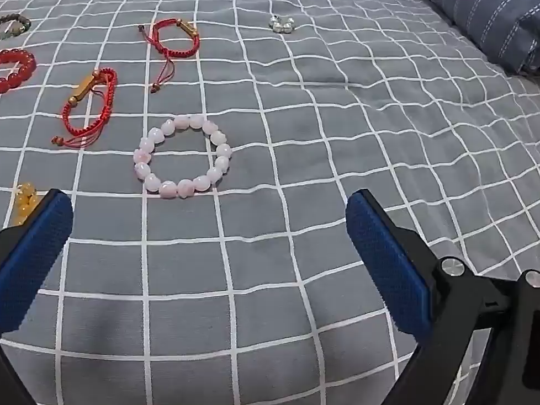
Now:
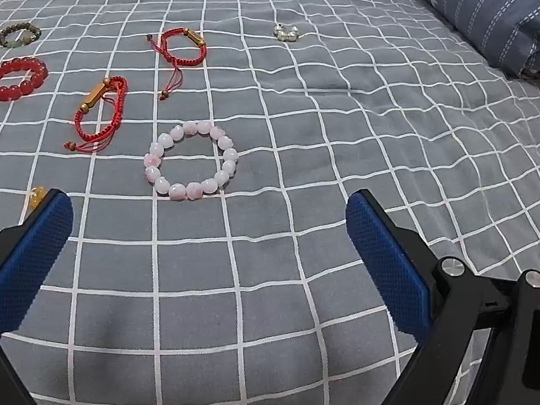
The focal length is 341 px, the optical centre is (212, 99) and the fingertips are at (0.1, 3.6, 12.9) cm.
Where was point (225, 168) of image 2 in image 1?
[218, 165]
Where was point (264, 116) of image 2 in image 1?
[259, 110]
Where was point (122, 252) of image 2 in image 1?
[110, 252]
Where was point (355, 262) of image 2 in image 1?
[354, 263]
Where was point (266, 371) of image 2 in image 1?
[260, 377]
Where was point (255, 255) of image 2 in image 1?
[250, 256]
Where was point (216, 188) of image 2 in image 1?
[208, 186]
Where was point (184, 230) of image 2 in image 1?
[175, 230]
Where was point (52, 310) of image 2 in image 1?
[38, 313]
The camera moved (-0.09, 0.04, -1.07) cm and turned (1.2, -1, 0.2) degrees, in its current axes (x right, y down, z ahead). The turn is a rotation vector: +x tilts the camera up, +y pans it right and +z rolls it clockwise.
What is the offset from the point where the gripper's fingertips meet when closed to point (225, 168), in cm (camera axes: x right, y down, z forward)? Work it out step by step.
Match in image 1: (218, 165)
Lens distortion: small
With the camera's turn undone = (218, 165) rotated by (-1.2, 1, -0.2) degrees = (224, 172)
Disparity in y = 172 − 168 = 4 px, too small to triangulate
Depth ≈ 24.9 cm
Right of the camera = (x − centre x) × depth / focal length = (225 − 212) × 24.9 / 341 = 0.9 cm
Down from the camera = (y − centre y) × depth / focal length = (168 − 99) × 24.9 / 341 = 5.0 cm
Offset = (right, down, depth) − fingertips = (0.9, 5.0, 24.9) − (0.1, 3.6, 12.9) = (0.8, 1.4, 12.0) cm
Is that point where the fingertips would close? no
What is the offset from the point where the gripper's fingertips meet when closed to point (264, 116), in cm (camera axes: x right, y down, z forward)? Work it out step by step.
Match in image 1: (259, 110)
Lens distortion: small
With the camera's turn undone = (259, 110) rotated by (-1.2, 1, -0.2) degrees = (265, 117)
Disparity in x = 265 − 264 = 1 px, too small to triangulate
Depth ≈ 29.4 cm
Right of the camera = (x − centre x) × depth / focal length = (264 − 212) × 29.4 / 341 = 4.5 cm
Down from the camera = (y − centre y) × depth / focal length = (116 − 99) × 29.4 / 341 = 1.5 cm
Offset = (right, down, depth) − fingertips = (4.5, 1.5, 29.4) − (0.1, 3.6, 12.9) = (4.4, -2.1, 16.5) cm
Is that point where the fingertips would close? no
